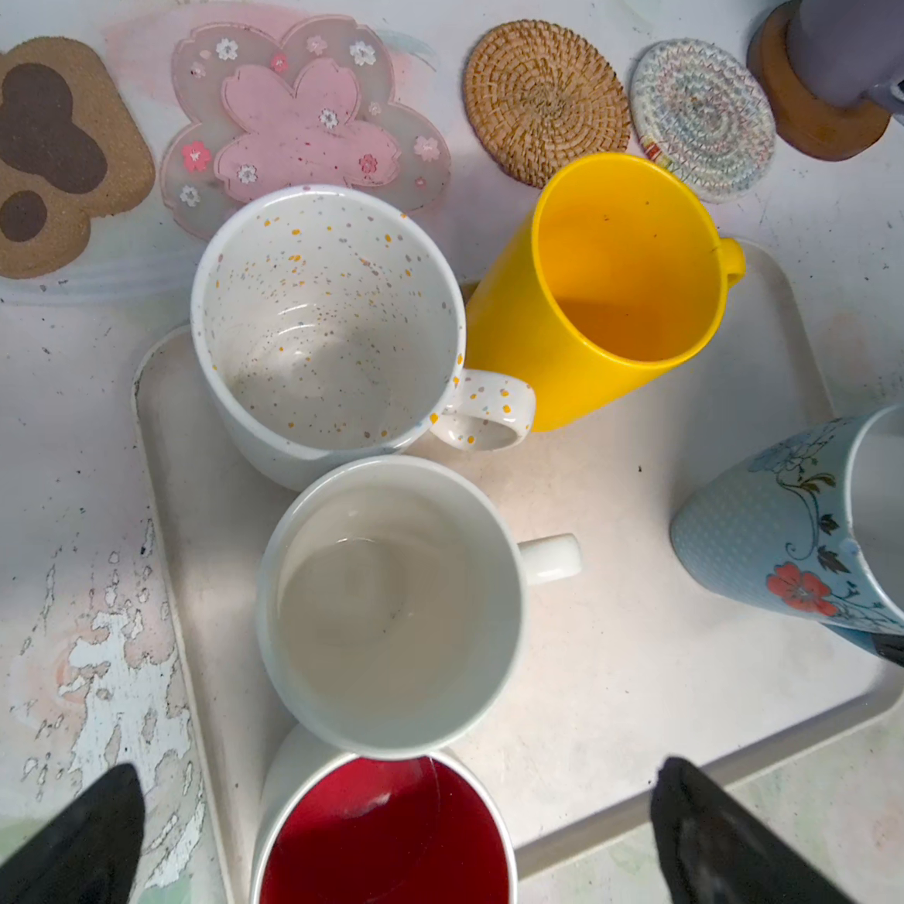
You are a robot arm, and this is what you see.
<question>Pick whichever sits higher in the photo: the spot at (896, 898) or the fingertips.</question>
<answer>The fingertips.</answer>
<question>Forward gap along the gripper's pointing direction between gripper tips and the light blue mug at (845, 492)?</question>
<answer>10.2 cm.</answer>
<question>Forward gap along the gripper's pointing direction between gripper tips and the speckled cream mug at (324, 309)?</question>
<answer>19.0 cm.</answer>
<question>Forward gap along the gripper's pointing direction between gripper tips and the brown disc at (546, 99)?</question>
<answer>31.1 cm.</answer>
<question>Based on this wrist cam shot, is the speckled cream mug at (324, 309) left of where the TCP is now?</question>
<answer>Yes.</answer>
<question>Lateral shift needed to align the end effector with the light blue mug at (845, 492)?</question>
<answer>16.1 cm right.</answer>
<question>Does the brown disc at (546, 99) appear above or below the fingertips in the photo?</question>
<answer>Above.</answer>
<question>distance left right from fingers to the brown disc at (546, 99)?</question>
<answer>8.9 cm right.</answer>
